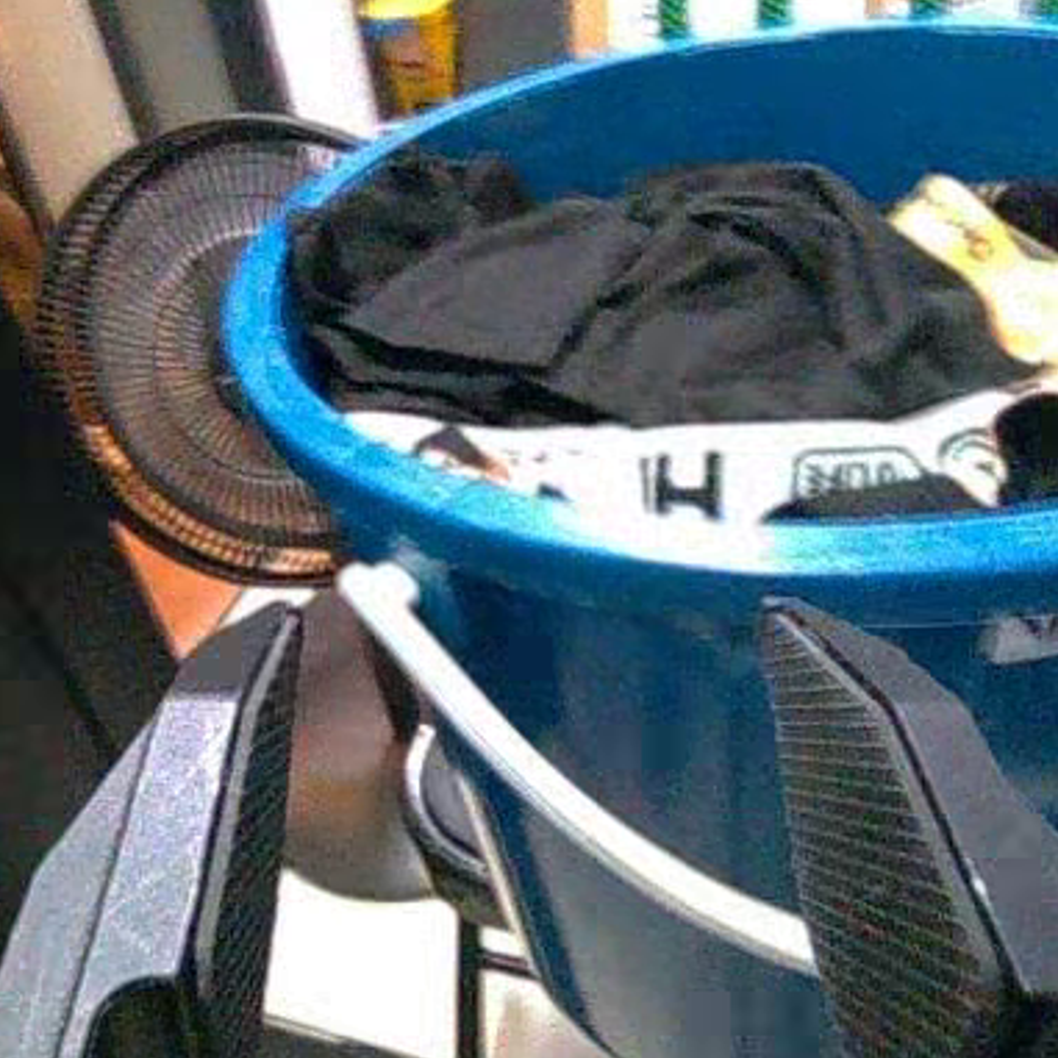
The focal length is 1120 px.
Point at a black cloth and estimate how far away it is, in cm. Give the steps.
Location: (731, 292)
Edge pixels: (297, 284), (982, 304)
Apparent size = √((982 − 297)² + (304 − 284)²) = 685 px
True size ≈ 19.5 cm
Distance from the camera = focal length × true size ÷ apparent size = 1120 × 19.5 ÷ 685 = 31.9 cm
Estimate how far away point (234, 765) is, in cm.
8.2
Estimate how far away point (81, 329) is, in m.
0.807
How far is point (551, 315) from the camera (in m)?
0.317
